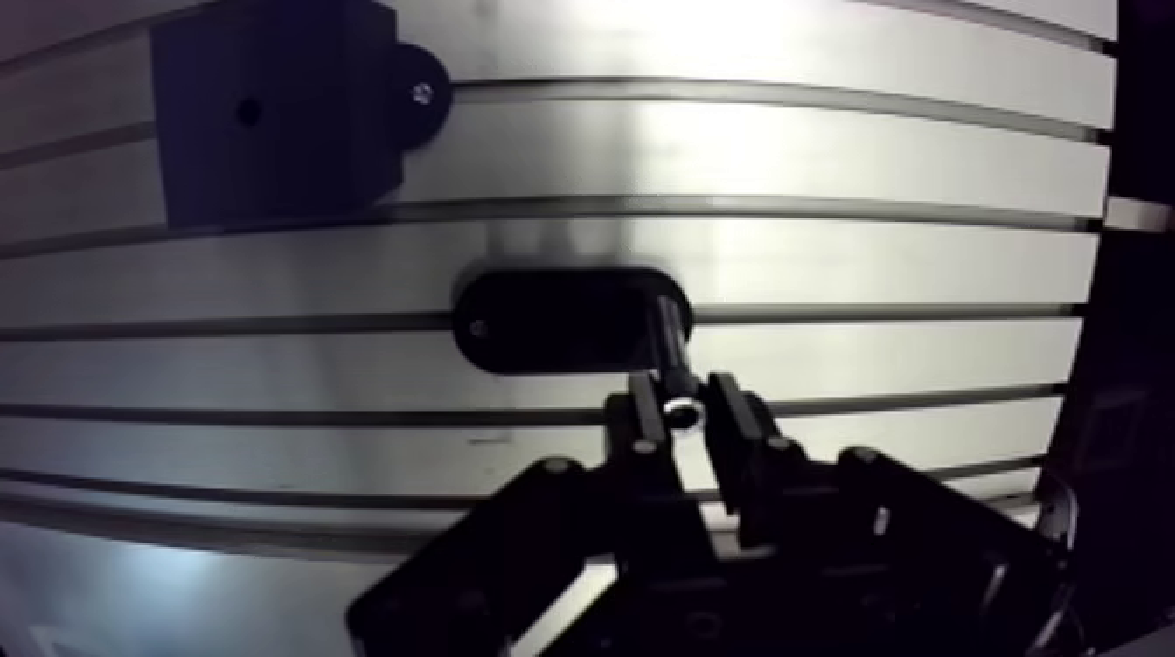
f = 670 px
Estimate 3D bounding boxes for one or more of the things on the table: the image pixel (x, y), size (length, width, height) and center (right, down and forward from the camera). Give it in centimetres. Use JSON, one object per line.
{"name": "black oval mounting plate", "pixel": [583, 318], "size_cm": [10.0, 4.1, 1.7], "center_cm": [-0.6, -0.4, 28.9]}

